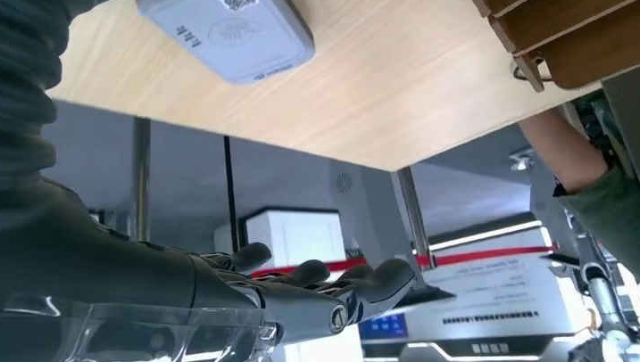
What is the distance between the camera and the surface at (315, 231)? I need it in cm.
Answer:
406
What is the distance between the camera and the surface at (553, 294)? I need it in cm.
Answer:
625
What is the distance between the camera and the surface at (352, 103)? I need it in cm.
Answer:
46
